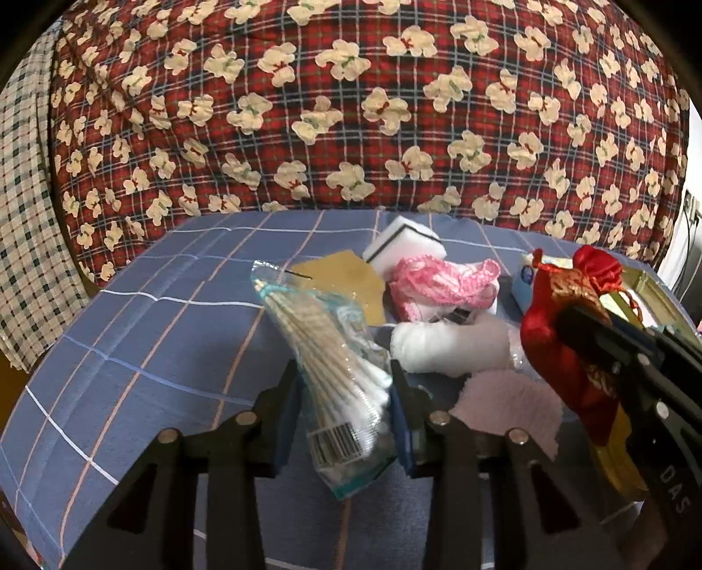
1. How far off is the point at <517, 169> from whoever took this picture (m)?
Roughly 0.347 metres
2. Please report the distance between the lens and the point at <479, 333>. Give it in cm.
Roughly 17.2 centimetres
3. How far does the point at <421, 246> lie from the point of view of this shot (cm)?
Roughly 20.4 centimetres
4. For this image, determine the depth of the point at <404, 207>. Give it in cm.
Roughly 42.9 centimetres
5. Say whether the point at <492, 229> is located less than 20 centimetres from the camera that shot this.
No
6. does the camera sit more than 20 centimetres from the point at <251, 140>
Yes
